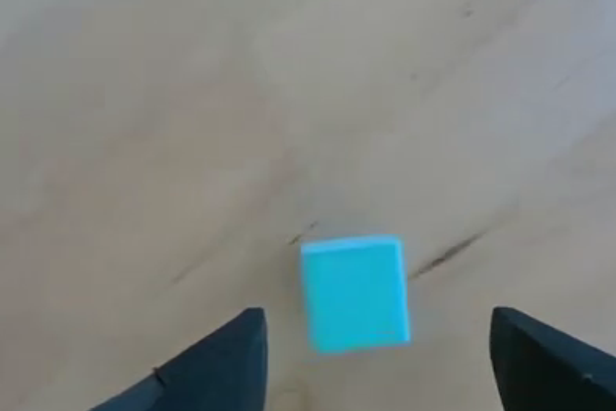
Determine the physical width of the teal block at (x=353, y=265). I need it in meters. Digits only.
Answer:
0.029
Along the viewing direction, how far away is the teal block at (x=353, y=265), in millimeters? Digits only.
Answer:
150
